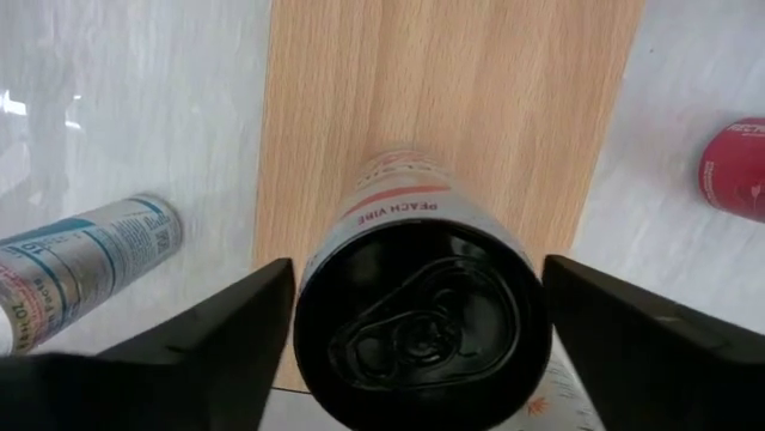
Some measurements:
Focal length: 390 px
Query: depth of the red can @ (732, 169)
I need it in mm. Digits only.
Result: 237
Query: Check the distance from my fingertips to the tall can @ (423, 327). I need it in mm. Digits only.
Result: 28
Query: The gripper needs to line up with the red can @ (732, 169); what side-to-side move does that take? I need it in mm. Digits only. Positive means right.
Result: 203
